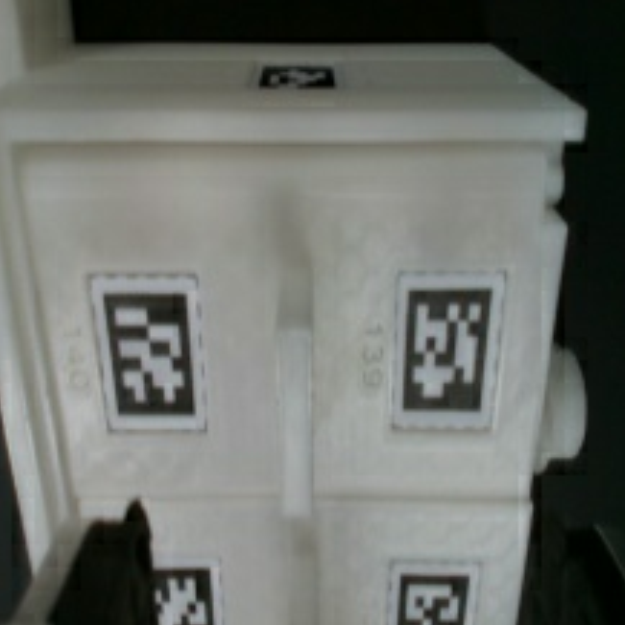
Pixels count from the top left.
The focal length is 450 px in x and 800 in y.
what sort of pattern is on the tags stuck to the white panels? they have blocky black and white patterns, like little pixel codes.
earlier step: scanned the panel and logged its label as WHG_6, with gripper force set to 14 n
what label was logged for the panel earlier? it was WHG_6
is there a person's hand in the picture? no, no hand in view
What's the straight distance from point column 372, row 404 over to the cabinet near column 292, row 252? 1.2 inches
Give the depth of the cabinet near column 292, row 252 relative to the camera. 4.2 inches
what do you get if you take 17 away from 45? 45 minus 17 is 28.
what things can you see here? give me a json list ["white box-like unit", "printed square-code tags", "raised vertical bar", "round knob-like bump", "dark gripper fingers"]
